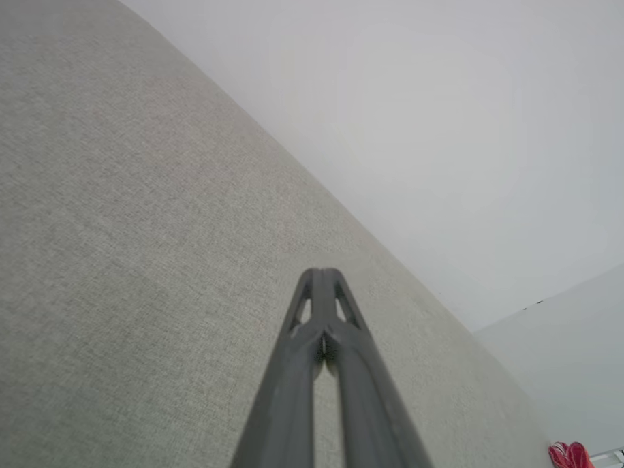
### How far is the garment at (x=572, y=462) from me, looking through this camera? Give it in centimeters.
50.2cm

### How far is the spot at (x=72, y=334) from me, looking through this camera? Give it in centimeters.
15.0cm

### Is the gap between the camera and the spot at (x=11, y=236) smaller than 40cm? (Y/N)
Y

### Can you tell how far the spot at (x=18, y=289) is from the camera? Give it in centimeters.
14.4cm

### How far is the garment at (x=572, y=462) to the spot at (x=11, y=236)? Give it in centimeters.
74.6cm

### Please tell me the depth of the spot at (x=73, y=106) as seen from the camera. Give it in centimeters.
22.2cm

